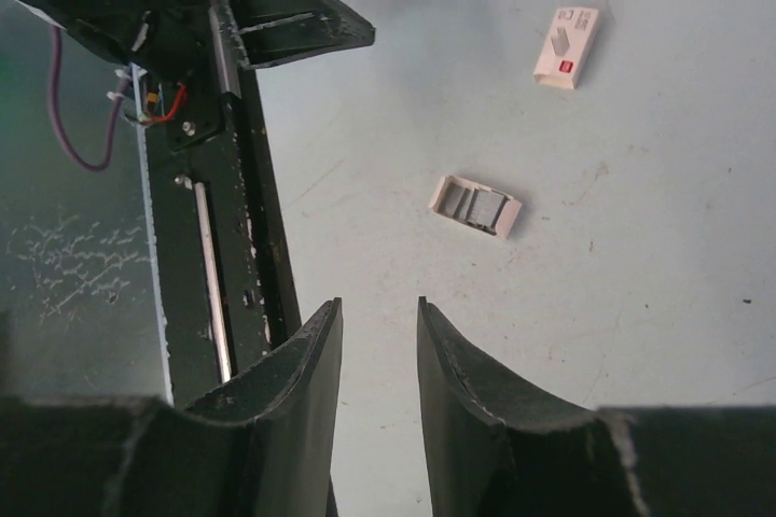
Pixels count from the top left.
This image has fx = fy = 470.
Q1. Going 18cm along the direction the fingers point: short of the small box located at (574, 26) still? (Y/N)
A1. Y.

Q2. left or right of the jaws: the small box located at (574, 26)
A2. Right.

